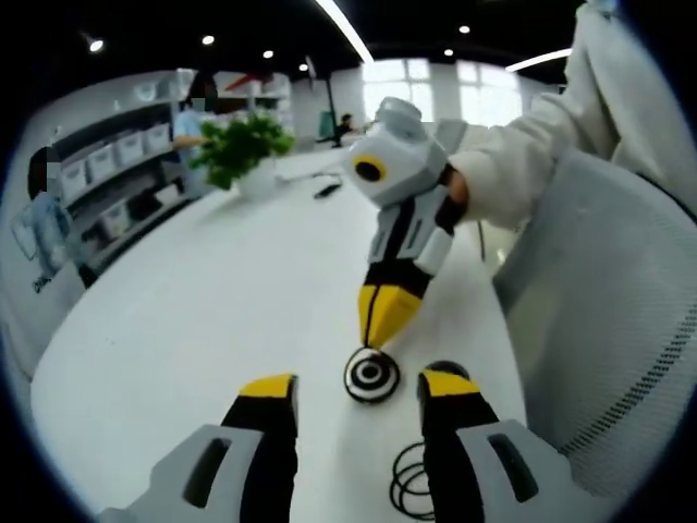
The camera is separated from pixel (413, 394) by 0.16 meters.
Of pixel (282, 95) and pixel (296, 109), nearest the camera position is pixel (282, 95).
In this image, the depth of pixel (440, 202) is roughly 0.16 meters.
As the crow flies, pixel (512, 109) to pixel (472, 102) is 0.98 meters.
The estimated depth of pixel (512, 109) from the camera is 3.27 meters.
